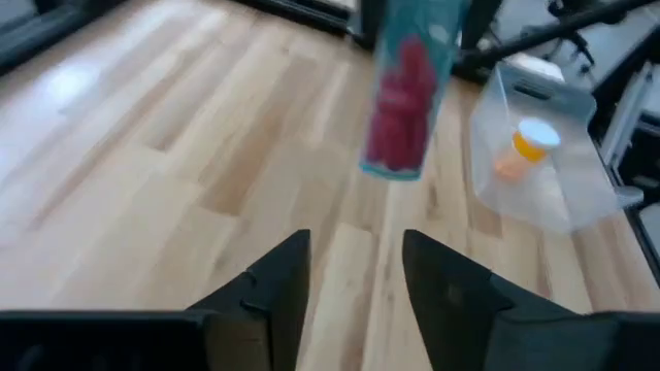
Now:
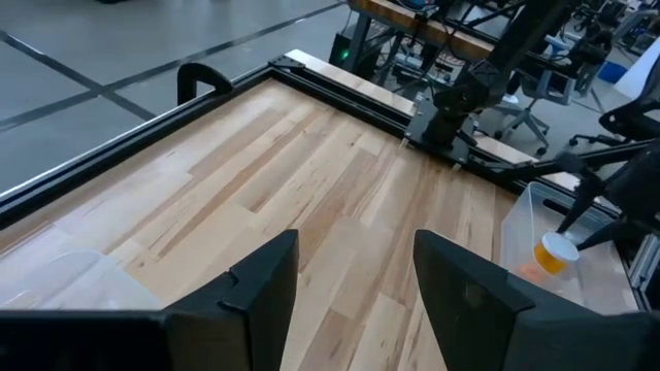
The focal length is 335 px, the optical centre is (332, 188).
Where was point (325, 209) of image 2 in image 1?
[258, 134]
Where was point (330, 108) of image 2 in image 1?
[251, 10]
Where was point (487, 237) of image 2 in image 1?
[455, 140]
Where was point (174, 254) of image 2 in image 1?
[52, 224]
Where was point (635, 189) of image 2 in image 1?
moved
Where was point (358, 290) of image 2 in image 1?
[312, 224]
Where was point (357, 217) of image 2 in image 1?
[300, 138]
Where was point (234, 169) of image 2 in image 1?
[129, 100]
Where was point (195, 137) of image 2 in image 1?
[65, 65]
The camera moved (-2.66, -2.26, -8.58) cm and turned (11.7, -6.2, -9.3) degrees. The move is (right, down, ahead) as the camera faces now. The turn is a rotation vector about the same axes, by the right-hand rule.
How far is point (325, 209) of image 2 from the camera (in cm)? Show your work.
Match in image 1: (258, 134)
Lens distortion: small
Without the rotation = (258, 134) rotated by (-11.7, 6.2, 9.3) degrees = (300, 195)
Disparity in x = 300 - 325 = -25 px
Pixels from centre = 300 - 332 = -32 px
Depth = (focal length * move right - pixels from centre * move ahead) / disparity = (335 * (-2.66) - (-32) * (-8.58)) / (-25) = (-891.1 - 274.56) / (-25) = -1165.66 / (-25) = 46.6 cm
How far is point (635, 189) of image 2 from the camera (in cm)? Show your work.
Match in image 1: it moved, so can't triangulate
Depth by eye: about 40.3 cm
